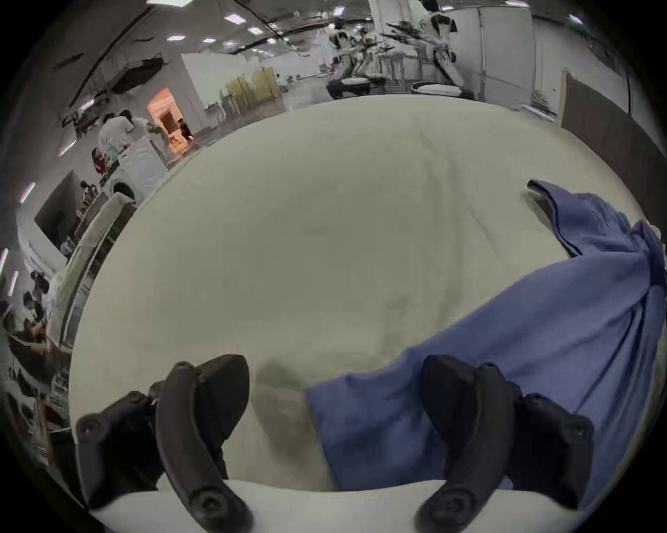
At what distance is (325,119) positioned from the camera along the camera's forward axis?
371 millimetres

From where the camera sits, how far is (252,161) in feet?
0.990

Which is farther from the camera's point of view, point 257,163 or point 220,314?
point 257,163

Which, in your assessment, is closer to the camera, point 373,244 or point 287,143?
point 373,244

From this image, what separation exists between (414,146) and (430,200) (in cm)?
12.6

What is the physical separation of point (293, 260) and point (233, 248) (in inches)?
2.86

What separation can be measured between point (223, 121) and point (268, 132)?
266.23 inches

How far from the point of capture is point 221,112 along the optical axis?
13.904ft

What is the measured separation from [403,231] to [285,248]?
0.097 meters

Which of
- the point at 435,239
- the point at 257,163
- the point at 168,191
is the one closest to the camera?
the point at 435,239

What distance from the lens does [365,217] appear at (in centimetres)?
16.2

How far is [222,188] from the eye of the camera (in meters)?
0.269

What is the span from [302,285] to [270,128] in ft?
1.730

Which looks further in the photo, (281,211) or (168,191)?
(168,191)

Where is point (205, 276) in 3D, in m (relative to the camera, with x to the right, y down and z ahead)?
(-0.127, 0.009, 0.168)

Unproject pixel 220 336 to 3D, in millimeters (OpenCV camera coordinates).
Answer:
(-88, 53, 130)

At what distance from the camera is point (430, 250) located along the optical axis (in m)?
0.134

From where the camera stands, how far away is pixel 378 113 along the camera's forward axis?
34.6 cm

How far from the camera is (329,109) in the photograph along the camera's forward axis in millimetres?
446

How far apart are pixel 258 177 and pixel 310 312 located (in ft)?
0.726

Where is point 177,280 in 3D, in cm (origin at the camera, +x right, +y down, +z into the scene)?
(-17.5, 1.4, 17.6)

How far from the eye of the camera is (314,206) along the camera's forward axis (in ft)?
0.603

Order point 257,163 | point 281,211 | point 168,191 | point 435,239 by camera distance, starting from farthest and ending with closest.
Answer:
point 168,191
point 257,163
point 281,211
point 435,239
